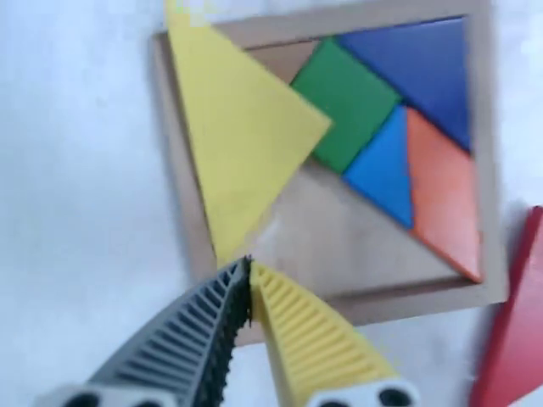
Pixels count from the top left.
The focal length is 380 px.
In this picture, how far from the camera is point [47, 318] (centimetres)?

15.0 cm

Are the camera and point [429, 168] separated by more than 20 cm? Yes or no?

no

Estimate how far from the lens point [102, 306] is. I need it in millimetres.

150 mm

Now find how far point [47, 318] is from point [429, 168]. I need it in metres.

0.152 m

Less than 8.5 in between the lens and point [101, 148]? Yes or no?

yes

